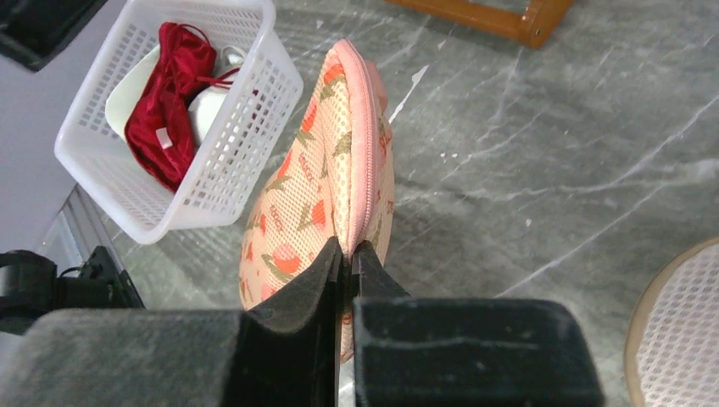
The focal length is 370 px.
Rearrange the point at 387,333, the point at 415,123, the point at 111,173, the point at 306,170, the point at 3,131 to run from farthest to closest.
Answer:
the point at 3,131
the point at 111,173
the point at 415,123
the point at 306,170
the point at 387,333

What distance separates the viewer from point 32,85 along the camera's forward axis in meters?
0.570

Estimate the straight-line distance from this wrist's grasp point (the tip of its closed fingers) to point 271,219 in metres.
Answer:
0.133

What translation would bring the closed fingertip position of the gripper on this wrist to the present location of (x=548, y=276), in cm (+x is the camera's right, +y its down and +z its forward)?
(13.5, 3.5, 11.0)

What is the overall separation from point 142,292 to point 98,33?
42.8 cm

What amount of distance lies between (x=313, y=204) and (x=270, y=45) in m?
0.199

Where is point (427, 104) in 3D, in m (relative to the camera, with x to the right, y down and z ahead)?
(0.058, -0.092, 0.349)

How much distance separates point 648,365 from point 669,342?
1.6 centimetres

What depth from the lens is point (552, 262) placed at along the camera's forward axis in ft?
0.855

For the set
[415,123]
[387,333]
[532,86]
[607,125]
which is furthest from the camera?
[415,123]

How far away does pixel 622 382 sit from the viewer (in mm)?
224

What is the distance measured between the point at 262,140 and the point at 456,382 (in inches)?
15.85

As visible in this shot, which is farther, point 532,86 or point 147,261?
point 147,261

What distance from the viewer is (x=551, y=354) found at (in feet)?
0.100

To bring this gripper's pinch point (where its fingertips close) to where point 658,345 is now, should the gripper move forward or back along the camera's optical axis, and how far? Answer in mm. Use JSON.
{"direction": "forward", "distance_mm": 41}

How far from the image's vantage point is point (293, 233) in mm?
248

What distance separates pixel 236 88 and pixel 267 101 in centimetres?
5.5

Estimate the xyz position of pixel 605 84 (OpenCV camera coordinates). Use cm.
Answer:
(18.1, -8.8, 27.5)

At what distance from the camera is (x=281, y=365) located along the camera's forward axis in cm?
4.6

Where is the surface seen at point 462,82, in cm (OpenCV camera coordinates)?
(8.8, -10.9, 33.6)

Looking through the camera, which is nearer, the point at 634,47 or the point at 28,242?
the point at 634,47

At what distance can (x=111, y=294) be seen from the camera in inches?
19.81

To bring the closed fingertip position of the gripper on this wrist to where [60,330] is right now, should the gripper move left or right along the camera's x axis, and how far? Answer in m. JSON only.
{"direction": "left", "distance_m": 0.021}

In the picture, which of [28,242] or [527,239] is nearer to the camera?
[527,239]

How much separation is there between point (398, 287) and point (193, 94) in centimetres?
48.1

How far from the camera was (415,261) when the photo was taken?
12.30 inches

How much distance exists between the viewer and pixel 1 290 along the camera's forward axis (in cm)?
39.6
